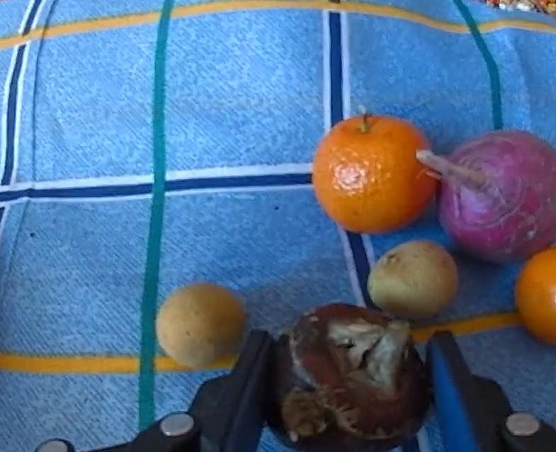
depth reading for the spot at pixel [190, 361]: 0.125 m
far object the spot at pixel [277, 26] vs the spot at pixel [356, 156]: the spot at pixel [277, 26]
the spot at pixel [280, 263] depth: 0.156 m
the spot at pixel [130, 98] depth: 0.179 m
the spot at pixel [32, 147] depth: 0.176 m
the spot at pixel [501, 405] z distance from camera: 0.076 m
